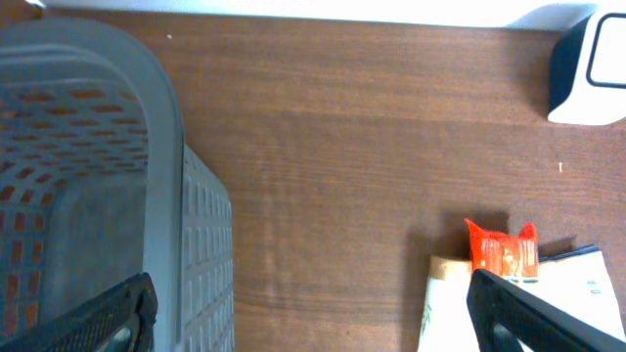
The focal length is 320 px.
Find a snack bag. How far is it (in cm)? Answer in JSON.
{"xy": [503, 252], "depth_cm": 37.2}
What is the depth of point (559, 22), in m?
0.45
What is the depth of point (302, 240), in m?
0.43
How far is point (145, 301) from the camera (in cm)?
9.0
